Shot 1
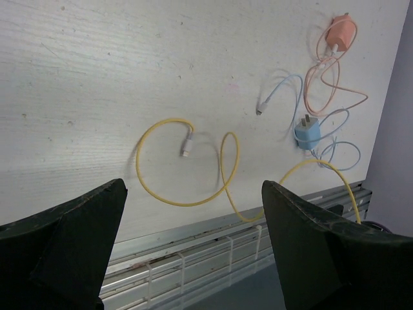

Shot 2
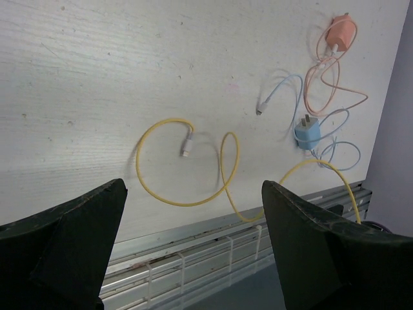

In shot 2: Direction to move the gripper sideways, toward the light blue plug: right.
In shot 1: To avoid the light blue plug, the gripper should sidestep left.
